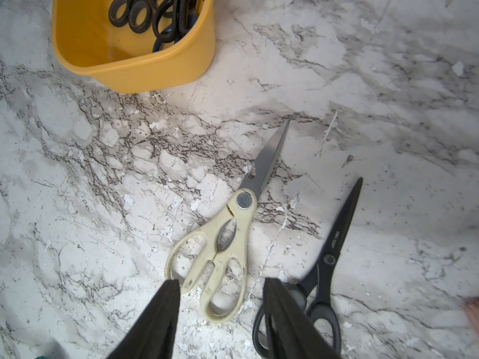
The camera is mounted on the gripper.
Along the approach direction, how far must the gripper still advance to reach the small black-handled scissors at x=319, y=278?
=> Roughly 0.059m
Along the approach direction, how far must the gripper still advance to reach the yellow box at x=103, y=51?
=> Roughly 0.221m
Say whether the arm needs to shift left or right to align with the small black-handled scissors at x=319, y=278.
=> Right
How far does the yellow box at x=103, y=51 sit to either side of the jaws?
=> Left: 0.137m
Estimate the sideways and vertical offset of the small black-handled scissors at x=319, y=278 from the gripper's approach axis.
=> Right: 0.090m; down: 0.063m
